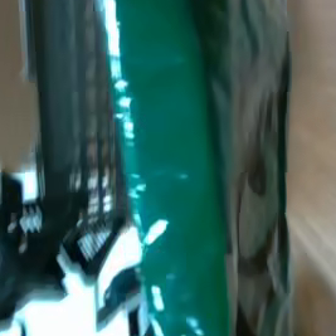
Input: What's the z-distance of the package located at (x=182, y=158) from the camera?
Output: 62 mm.
Input: What's the z-distance of pixel (x=135, y=64) from the camera?
Output: 62 mm.
Input: What's the z-distance of pixel (x=169, y=152) from the camera?
Output: 62 mm.
Input: What's the z-distance of pixel (x=161, y=43) from the camera?
Output: 61 mm.
Input: What's the z-distance of pixel (x=63, y=284) from the camera?
Output: 418 mm.
Input: What's the z-distance of pixel (x=163, y=58) from the camera?
Output: 61 mm.
Input: What depth does the camera see pixel (x=165, y=48) at?
Output: 61 mm.
Input: For this image, determine the depth of pixel (x=24, y=213).
Output: 381 mm.
